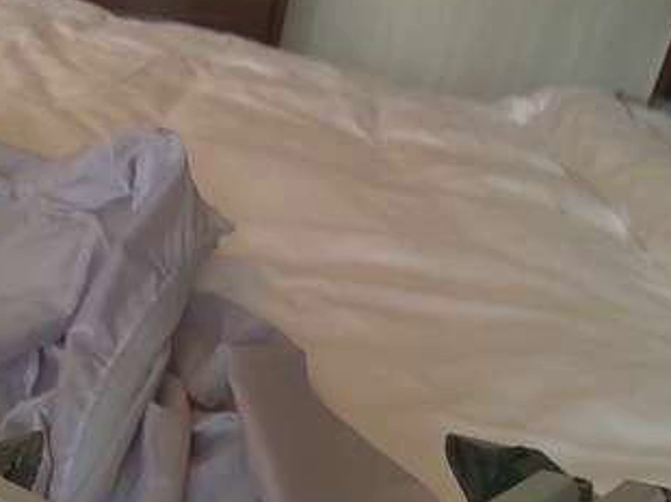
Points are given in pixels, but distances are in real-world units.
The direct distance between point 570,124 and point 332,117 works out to 44.1 cm.
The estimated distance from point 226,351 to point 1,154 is 27.7 cm.
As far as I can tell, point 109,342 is 41.1 cm from the camera.
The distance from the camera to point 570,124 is 147.5 cm.
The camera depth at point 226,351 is 43.1 cm.
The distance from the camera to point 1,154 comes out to 59.3 cm.
